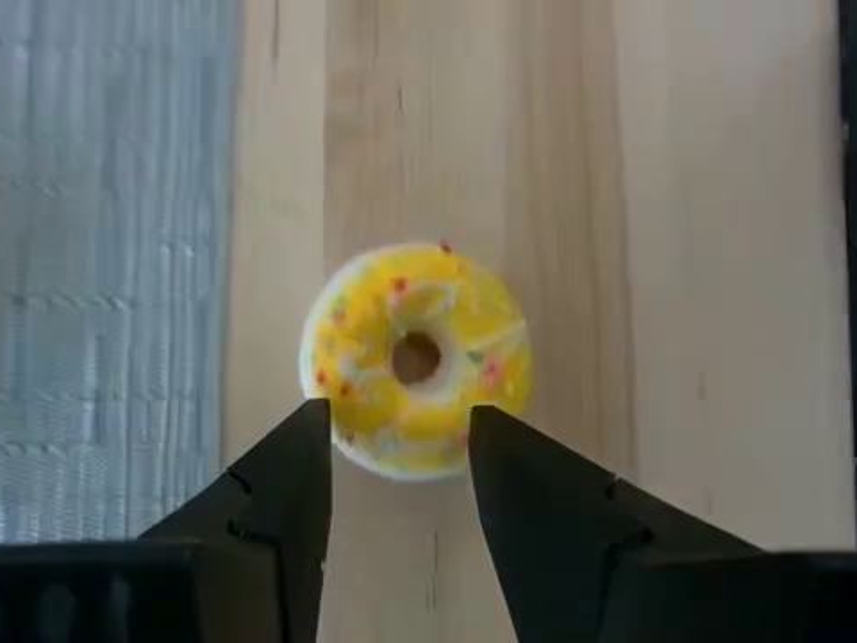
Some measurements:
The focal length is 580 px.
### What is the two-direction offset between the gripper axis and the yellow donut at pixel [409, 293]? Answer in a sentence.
The sideways and vertical offset from the gripper's axis to the yellow donut at pixel [409, 293] is 0.001m right and 0.021m up.

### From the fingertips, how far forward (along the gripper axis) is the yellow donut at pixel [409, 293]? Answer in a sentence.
The axial distance from the jaws to the yellow donut at pixel [409, 293] is 0.018m.

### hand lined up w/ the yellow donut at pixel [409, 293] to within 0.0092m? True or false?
False

